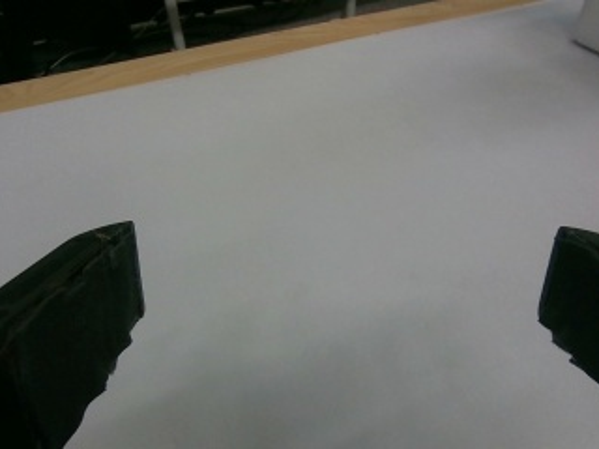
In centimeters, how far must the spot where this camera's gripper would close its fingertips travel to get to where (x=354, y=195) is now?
14.4

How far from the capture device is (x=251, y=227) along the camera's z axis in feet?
0.771

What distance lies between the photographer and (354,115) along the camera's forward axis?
1.029ft

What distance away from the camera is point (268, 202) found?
249 millimetres

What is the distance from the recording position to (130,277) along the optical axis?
84 mm

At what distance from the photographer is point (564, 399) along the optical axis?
0.552ft

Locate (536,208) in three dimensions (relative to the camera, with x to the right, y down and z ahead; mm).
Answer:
(144, -10, 245)

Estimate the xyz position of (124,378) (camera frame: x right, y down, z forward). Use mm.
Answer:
(-75, 67, 174)

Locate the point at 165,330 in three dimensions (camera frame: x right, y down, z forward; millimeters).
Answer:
(-63, 50, 190)

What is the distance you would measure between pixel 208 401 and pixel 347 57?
0.324 m

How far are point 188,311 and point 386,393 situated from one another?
3.90 inches

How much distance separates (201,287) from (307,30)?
1.210ft

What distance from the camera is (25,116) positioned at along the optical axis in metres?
0.311

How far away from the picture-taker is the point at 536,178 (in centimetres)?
26.3

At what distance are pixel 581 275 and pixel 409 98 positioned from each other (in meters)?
0.277

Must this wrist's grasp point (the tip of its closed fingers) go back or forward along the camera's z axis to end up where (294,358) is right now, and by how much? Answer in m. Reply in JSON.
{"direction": "forward", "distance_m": 0.069}

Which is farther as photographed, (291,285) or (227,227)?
(227,227)

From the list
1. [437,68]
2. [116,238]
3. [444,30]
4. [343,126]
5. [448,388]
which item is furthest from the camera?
[444,30]

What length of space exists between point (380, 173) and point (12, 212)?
22.9 cm

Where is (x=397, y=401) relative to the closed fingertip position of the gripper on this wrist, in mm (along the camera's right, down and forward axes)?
(30, 67, 56)

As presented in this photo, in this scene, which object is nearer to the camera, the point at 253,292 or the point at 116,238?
the point at 116,238

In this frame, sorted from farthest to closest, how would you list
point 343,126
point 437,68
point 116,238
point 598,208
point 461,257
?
point 437,68 → point 343,126 → point 598,208 → point 461,257 → point 116,238

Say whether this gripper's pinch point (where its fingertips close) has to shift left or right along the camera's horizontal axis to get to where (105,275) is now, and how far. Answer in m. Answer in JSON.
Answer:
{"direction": "left", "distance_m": 0.048}

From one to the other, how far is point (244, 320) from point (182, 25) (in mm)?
2062

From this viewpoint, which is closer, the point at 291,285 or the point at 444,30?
the point at 291,285

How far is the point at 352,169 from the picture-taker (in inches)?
10.62

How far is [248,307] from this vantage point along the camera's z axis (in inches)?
7.81
